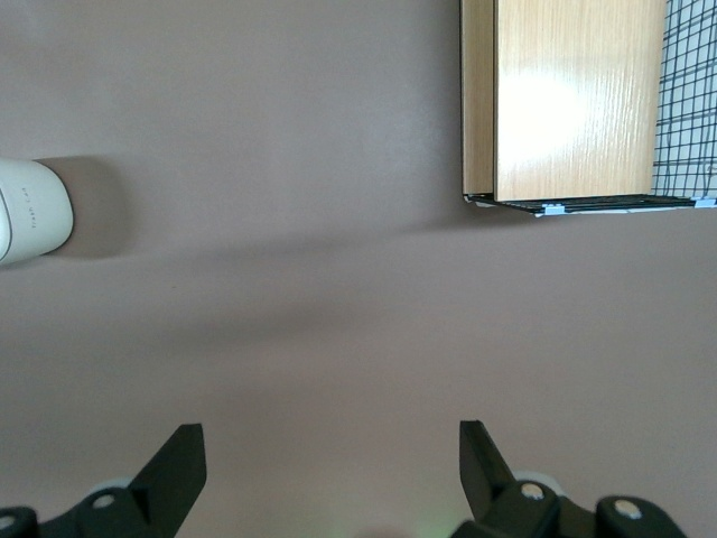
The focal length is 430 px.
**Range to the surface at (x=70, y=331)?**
61.7 centimetres.

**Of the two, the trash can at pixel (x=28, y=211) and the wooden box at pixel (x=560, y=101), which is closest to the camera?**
The wooden box.

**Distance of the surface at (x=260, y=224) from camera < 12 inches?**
No.

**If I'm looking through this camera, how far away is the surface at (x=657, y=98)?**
41.0 centimetres.

